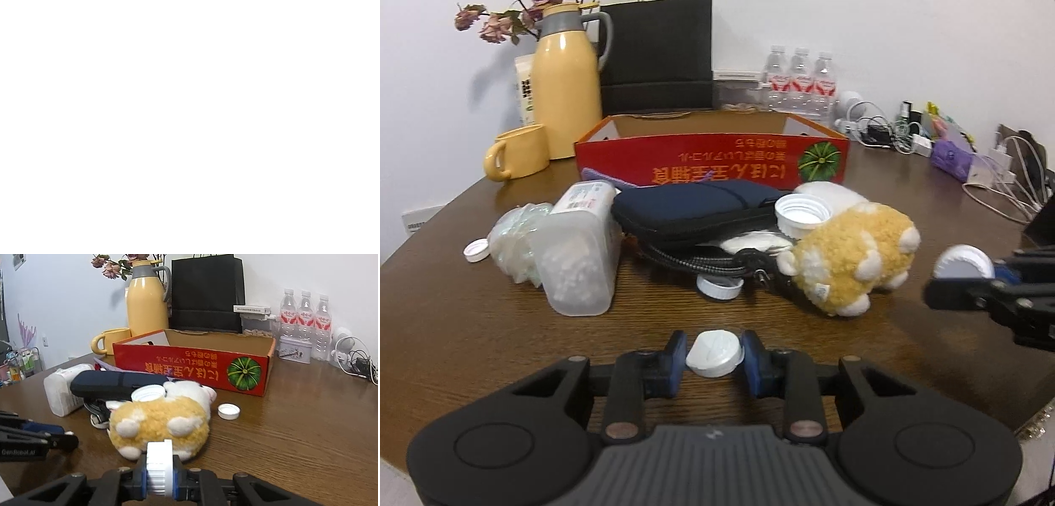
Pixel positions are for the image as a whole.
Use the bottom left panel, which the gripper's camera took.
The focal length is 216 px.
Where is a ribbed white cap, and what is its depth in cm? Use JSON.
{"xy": [159, 468], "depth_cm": 10.7}
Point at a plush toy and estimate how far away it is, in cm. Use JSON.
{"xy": [158, 420], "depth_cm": 20.0}
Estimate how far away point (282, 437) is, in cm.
23.3
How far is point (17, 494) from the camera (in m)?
0.177
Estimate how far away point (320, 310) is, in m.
0.492
